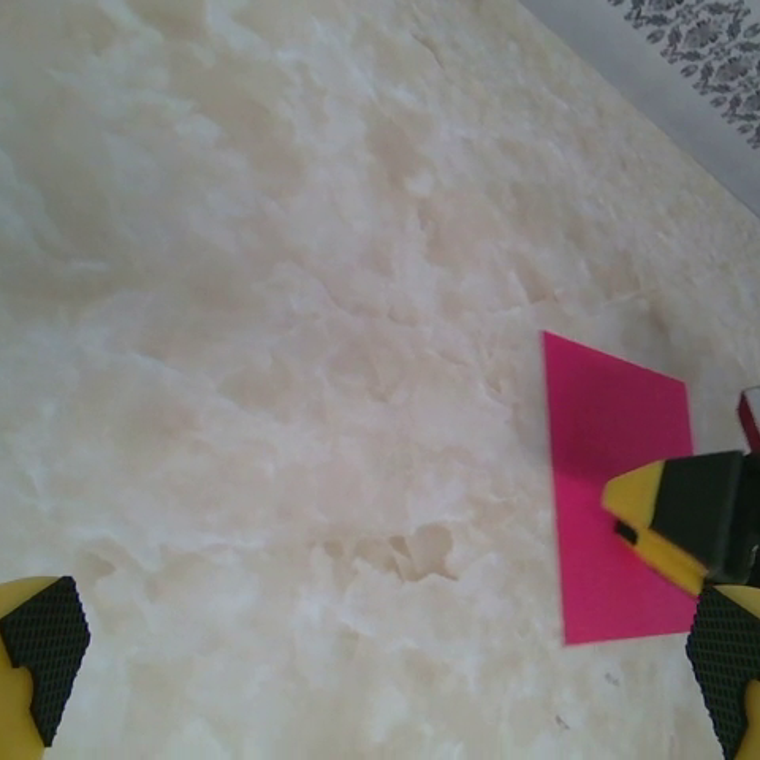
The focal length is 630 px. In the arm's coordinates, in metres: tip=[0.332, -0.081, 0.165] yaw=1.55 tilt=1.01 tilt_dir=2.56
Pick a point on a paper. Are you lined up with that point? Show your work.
Paper: pixel (616, 412)
Where the gripper would land if it went straight down: (89, 606)
Error right in the picture ≈ 0.327 m
Error up in the picture ≈ 0.131 m
Picture right, in the arm's axes = (cos(yaw), sin(yaw)) = (cos(1.55), sin(1.55)) = (0.021, 1.000)
Picture up, in the arm's axes = (-sin(yaw), cos(yaw)) = (-1.000, 0.021)
Move = error right × picture right + error up × picture up = 0.327 × (0.021, 1.000) + 0.131 × (-1.000, 0.021) = (-0.124, 0.330) m
New position = tip + move = (0.332, -0.081) + (-0.124, 0.330) = (0.208, 0.249) m
Distance to move = √((-0.124)² + 0.330²) = 0.353 m
Lined up (within 0.02 m)? 0.353 ≥ 0.02, so no
